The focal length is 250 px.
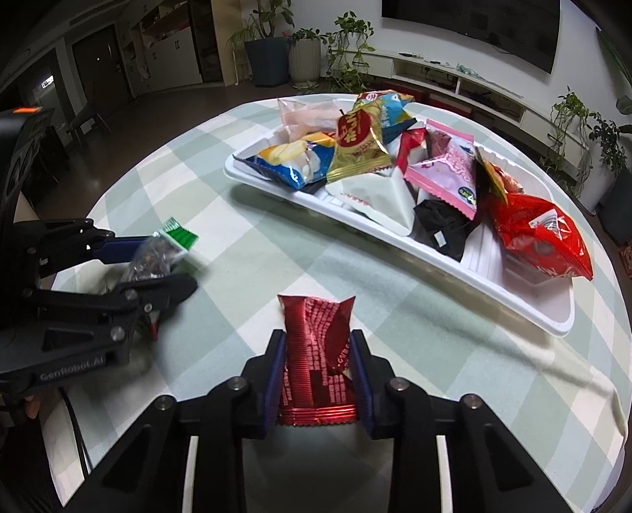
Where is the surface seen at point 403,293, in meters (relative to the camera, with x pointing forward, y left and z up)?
(0.138, -0.051, -0.021)

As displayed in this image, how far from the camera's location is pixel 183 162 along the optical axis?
0.251 metres

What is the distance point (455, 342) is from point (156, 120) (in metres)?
2.824

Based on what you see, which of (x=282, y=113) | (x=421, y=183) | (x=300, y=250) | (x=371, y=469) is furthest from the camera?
(x=282, y=113)

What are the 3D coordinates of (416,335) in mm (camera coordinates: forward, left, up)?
(125, -56, -43)

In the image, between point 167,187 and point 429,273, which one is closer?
point 429,273

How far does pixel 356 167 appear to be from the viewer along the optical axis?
17.3 centimetres

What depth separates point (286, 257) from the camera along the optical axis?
16.0 centimetres

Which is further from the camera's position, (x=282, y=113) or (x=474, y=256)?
(x=282, y=113)

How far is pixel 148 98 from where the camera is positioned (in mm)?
2820

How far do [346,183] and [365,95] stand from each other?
0.467 ft

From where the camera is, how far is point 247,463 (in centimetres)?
8.7

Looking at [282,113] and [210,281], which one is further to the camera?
[282,113]

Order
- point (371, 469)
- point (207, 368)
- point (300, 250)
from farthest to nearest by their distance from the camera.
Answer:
point (300, 250)
point (207, 368)
point (371, 469)

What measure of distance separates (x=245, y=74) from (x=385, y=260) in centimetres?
302.7

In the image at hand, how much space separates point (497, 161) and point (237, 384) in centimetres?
29.8

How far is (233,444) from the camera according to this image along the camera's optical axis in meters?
0.047

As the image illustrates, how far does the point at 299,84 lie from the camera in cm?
183.0

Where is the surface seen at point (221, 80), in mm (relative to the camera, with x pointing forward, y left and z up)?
(2228, 1089, 2082)

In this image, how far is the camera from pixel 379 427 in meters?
0.058

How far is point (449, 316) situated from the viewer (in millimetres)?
128

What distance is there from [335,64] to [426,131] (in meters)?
1.915

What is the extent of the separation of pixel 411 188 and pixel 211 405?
0.487 ft
